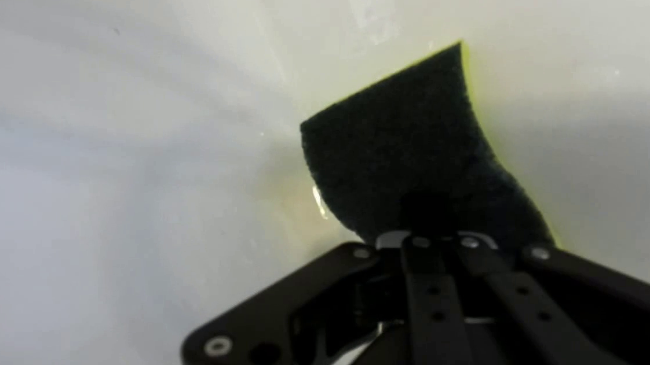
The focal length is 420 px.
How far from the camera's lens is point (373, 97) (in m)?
0.16

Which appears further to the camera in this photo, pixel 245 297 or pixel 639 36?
pixel 245 297

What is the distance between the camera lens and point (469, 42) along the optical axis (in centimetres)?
15.8

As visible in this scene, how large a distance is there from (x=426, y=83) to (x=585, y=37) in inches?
2.14

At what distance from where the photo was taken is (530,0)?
145mm

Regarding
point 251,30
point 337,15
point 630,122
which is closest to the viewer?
point 630,122

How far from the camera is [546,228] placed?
6.06 inches

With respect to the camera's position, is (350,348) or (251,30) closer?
(350,348)

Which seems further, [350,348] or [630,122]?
[630,122]

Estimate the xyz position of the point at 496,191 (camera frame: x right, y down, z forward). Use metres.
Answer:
(0.062, 0.003, 0.152)

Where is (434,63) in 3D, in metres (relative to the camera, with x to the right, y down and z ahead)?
(0.039, -0.042, 0.148)

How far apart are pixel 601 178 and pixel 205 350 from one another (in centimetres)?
13.9

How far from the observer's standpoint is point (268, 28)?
19.8 centimetres

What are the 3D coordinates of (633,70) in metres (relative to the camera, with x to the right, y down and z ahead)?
(0.101, -0.036, 0.135)

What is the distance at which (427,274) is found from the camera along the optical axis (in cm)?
10.3

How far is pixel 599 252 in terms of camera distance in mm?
150

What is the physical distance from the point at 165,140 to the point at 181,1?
0.07m

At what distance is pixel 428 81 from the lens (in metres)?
0.15

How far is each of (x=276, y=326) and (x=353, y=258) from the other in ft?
0.10

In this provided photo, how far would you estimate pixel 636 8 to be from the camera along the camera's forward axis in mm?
131

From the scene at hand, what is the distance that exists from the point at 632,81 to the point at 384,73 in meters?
0.09

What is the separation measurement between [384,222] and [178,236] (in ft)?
0.31

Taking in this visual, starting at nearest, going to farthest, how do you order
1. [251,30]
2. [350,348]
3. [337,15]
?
[350,348], [337,15], [251,30]
